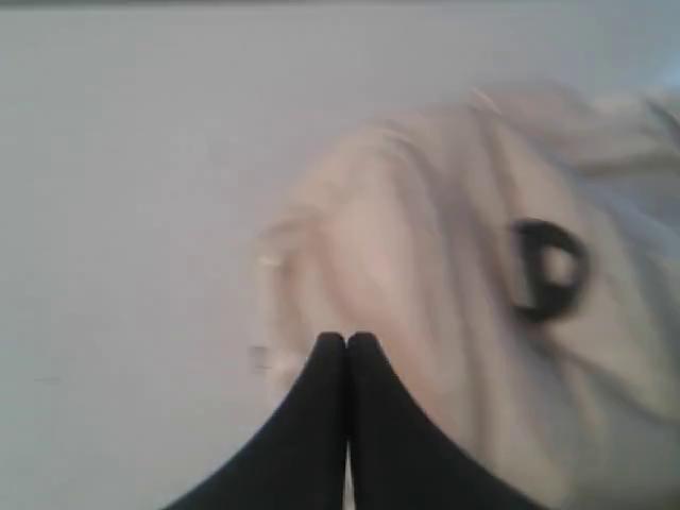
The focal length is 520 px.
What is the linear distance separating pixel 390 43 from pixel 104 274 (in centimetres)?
43.2

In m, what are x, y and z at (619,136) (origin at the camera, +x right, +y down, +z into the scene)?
(0.249, -0.084, 0.468)

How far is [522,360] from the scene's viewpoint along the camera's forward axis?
217mm

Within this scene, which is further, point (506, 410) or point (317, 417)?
point (506, 410)

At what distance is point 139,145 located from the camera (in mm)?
483

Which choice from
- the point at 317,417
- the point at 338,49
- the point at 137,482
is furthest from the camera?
the point at 338,49

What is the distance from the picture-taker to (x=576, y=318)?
230 mm

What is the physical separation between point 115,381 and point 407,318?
225 mm

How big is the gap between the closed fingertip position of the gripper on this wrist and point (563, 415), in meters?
0.128

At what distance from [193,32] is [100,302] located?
0.351m

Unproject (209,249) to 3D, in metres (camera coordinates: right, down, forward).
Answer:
(-0.105, 0.015, 0.426)

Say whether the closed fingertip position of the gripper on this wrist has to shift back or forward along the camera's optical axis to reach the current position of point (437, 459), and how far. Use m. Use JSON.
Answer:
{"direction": "back", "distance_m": 0.050}

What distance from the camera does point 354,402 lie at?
0.089 meters

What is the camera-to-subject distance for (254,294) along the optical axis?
1.331ft

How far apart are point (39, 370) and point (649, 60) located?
0.774 meters

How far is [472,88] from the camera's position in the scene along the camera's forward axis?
60.9 cm

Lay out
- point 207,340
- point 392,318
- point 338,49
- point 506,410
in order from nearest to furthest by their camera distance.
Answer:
point 506,410, point 392,318, point 207,340, point 338,49

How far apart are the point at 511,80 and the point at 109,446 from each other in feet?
1.831

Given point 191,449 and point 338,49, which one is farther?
point 338,49

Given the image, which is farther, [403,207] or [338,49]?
[338,49]

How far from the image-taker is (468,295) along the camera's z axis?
0.235 metres

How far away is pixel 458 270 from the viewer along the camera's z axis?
0.242 metres

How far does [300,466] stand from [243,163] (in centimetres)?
43.9

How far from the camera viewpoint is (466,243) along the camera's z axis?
0.253 metres

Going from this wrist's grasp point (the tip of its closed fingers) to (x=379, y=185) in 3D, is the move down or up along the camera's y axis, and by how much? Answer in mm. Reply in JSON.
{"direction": "up", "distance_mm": 56}

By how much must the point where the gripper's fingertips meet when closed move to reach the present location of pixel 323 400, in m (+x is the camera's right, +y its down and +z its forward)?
(-0.004, -0.004, -0.033)

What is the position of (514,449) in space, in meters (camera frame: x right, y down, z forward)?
(0.066, 0.083, 0.200)
